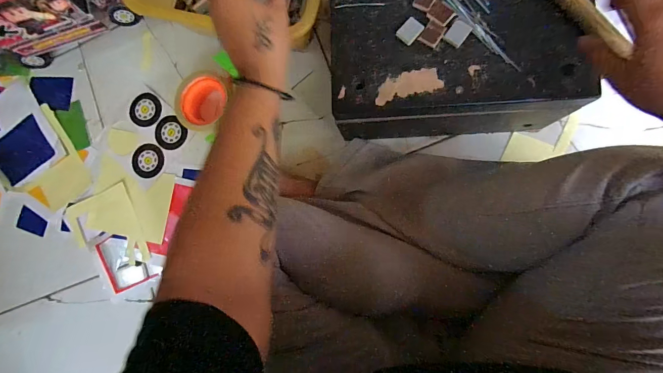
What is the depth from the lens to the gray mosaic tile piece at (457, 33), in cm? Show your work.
Opposite edges: (465, 22), (449, 44)
Actual size across the line of sight ≈ 2.9 cm
Apparent size = √((465 - 449)² + (44 - 22)²) = 27 px
Focal length ≈ 330 px
Depth = focal length × actual size / apparent size = 330 × 2.9 / 27 = 35.4 cm
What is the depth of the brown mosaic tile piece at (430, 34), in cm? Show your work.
Opposite edges: (439, 24), (425, 44)
Actual size across the line of sight ≈ 2.7 cm
Apparent size = √((439 - 425)² + (44 - 24)²) = 24 px
Depth = focal length × actual size / apparent size = 330 × 2.7 / 24 = 37.1 cm
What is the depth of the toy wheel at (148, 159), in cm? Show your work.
Opposite edges: (148, 143), (148, 178)
Actual size across the line of sight ≈ 5.9 cm
Apparent size = 178 - 143 = 35 px
Depth = focal length × actual size / apparent size = 330 × 5.9 / 35 = 55.6 cm
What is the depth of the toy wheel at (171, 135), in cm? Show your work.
Opposite edges: (171, 115), (171, 150)
Actual size across the line of sight ≈ 5.8 cm
Apparent size = 150 - 115 = 35 px
Depth = focal length × actual size / apparent size = 330 × 5.8 / 35 = 54.7 cm
